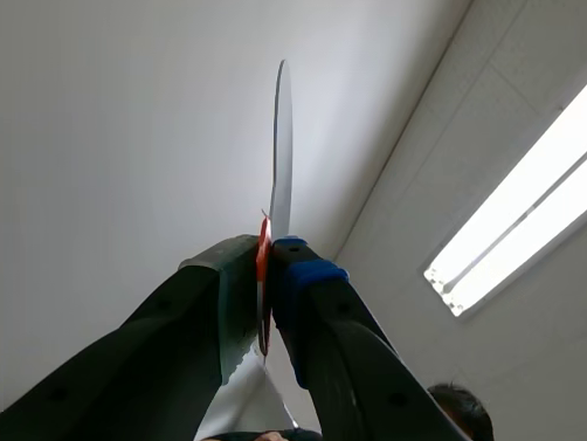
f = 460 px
Q: From the camera, how far is the long ceiling light near (548, 186)? (Unit: meters)
A: 1.50 meters
Q: Farther one, the surface at (277, 359) or the surface at (571, 205)?
A: The surface at (277, 359)
Q: quick q: the surface at (577, 329) under 1 meter from the cam?
A: No
Q: what is distance of the surface at (386, 264) to the camera
(Unit: meters)
A: 2.30 meters
Q: Could you estimate how far the surface at (572, 46) is from the camera? (Unit: meters)
A: 1.33 meters
Q: Tell me the distance from the viewpoint to the surface at (195, 125). (Unit: meters)
A: 1.35 meters
Q: What is the Euclidean distance between the surface at (277, 359) and the long ceiling light near (548, 186)? (Unit: meters)
A: 1.64 meters
Q: Compute the norm of the vector from the surface at (228, 87) to the surface at (386, 264). (Unit: meters)
A: 1.33 meters
